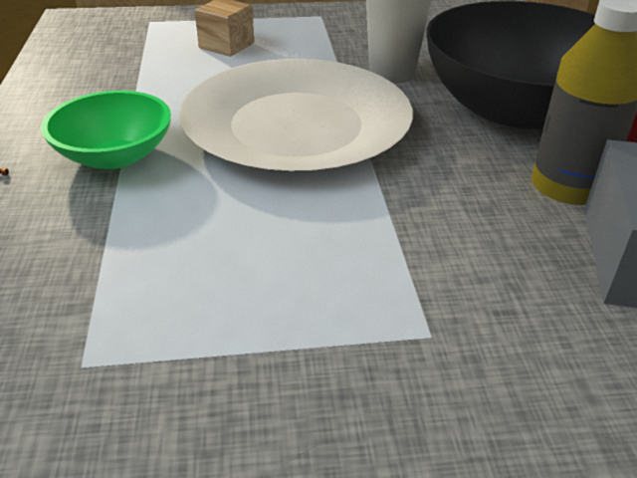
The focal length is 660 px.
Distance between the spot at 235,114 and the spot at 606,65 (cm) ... 31 centimeters
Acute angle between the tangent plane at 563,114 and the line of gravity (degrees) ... 0 deg
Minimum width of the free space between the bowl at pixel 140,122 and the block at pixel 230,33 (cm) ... 16 centimeters
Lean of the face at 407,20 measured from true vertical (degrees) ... 6 deg
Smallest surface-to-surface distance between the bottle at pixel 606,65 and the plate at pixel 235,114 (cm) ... 10 centimeters
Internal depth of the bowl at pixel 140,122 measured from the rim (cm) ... 3 centimeters
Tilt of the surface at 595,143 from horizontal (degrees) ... 90 deg
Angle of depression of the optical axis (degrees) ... 39 deg
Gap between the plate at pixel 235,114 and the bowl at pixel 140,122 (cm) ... 1 centimeter
